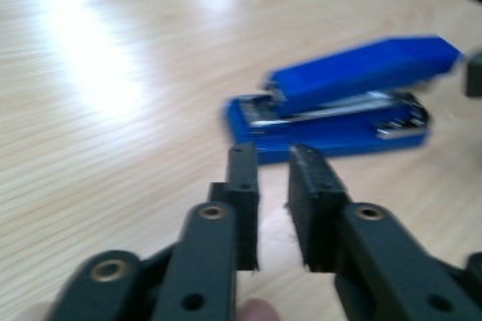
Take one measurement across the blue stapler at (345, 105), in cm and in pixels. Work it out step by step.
Physical size ≈ 5.8 cm
Edges: (339, 52), (352, 153)
Apparent size = √((352 − 339)² + (153 − 52)²) = 102 px
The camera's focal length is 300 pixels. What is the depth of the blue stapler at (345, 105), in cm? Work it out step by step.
Depth = focal length × physical size / apparent size = 300 × 5.8 / 102 = 17.1 cm
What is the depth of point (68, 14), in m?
0.25
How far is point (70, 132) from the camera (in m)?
0.16
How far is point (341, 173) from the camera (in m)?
0.17
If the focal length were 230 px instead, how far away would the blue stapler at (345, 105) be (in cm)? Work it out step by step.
Depth = focal length × physical size / apparent size = 230 × 5.8 / 102 = 13.1 cm
